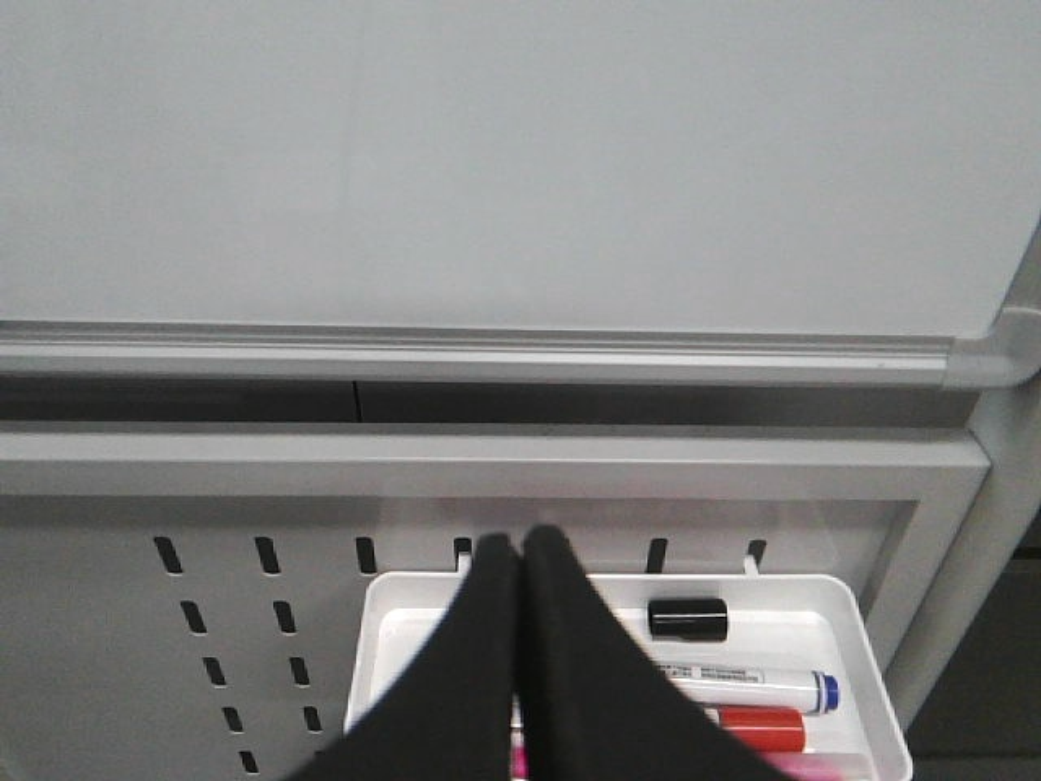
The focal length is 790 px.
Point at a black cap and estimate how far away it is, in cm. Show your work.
Pixel: (688, 617)
Edge pixels: (648, 619), (727, 619)
Apparent size = 727 - 648 = 79 px
Actual size ≈ 3.3 cm
Depth = focal length * actual size / apparent size = 790 * 3.3 / 79 = 33.0 cm
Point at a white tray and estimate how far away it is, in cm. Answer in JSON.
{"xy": [814, 599], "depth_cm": 34.3}
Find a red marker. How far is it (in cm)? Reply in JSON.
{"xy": [757, 726], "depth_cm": 30.8}
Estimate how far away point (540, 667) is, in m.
0.085
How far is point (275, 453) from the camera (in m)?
0.295
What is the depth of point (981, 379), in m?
0.287
